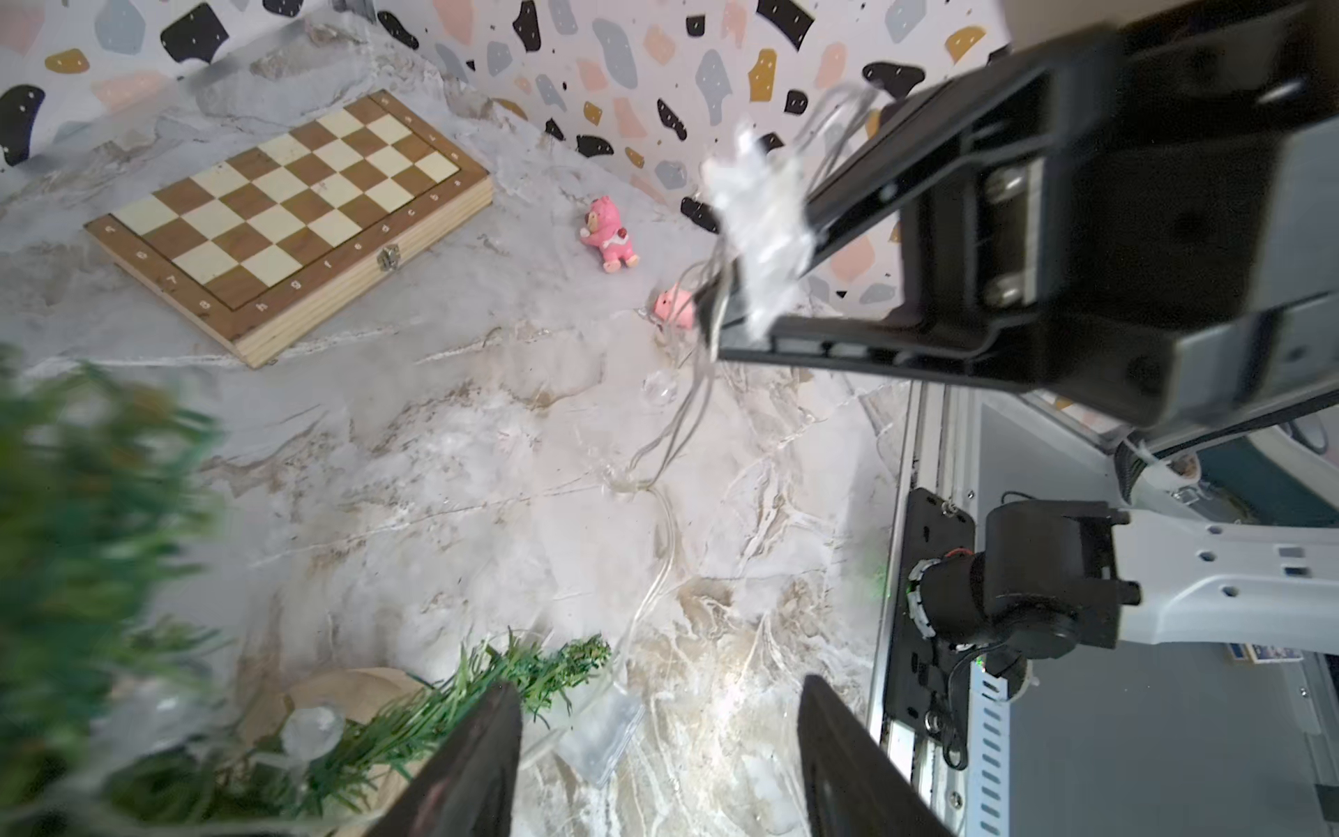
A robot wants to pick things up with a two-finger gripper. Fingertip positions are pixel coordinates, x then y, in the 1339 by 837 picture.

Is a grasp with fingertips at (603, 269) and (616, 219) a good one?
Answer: Yes

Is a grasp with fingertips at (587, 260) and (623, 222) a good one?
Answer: Yes

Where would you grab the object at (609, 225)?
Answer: [[583, 259], [630, 225]]

